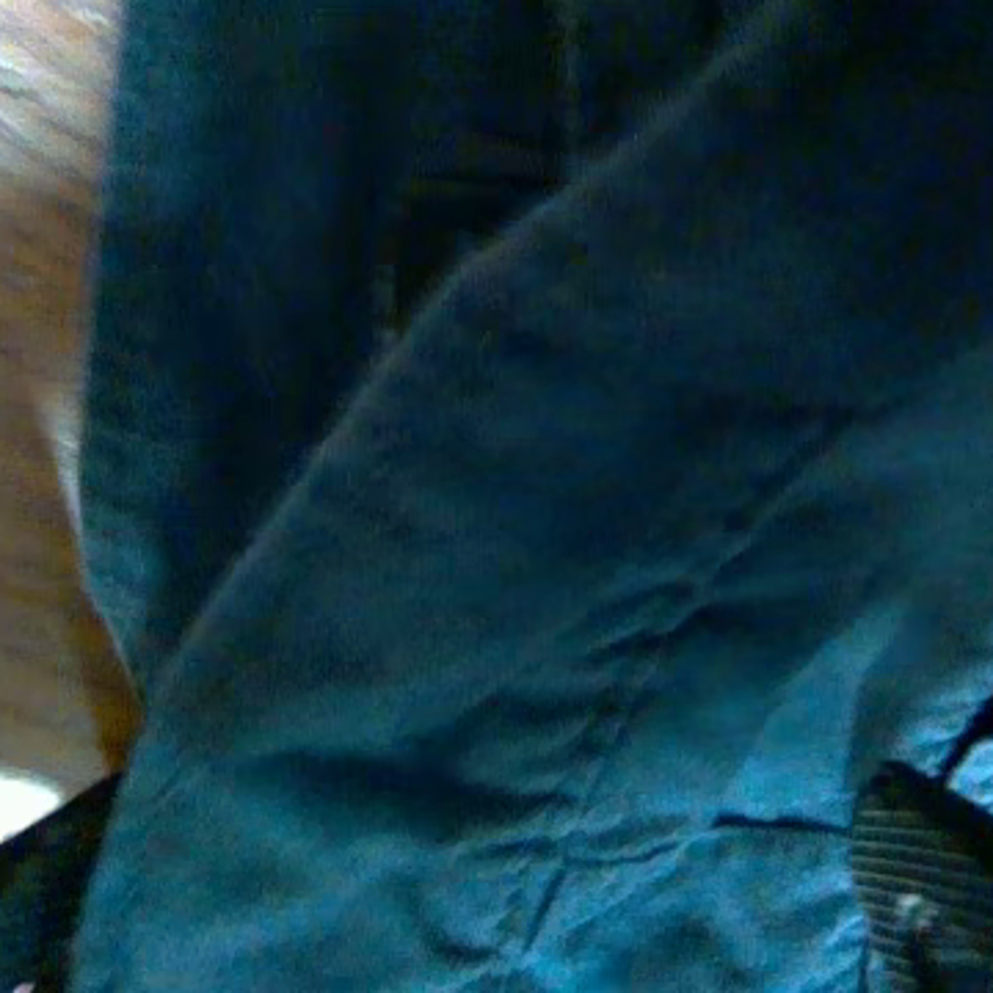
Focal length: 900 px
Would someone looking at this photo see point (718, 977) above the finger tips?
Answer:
no
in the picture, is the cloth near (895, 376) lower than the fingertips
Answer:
no
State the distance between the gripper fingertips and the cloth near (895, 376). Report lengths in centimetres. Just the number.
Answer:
5.9
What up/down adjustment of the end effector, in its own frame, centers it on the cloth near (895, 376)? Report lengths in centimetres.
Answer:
4.7 up
